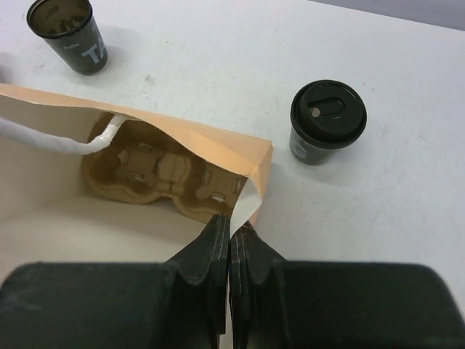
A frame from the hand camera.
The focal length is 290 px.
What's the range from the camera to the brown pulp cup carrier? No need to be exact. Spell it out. thirty-four centimetres
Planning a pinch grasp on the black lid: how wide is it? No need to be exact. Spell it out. nine centimetres
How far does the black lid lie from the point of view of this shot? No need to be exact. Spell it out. thirty-two centimetres
